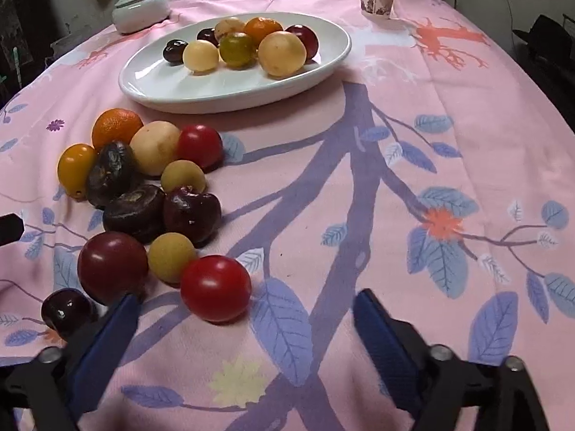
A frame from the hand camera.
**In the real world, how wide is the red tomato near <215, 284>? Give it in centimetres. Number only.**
3.2

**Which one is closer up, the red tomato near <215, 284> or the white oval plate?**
red tomato

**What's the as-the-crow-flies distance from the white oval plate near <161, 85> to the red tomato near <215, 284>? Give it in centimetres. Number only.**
25.7

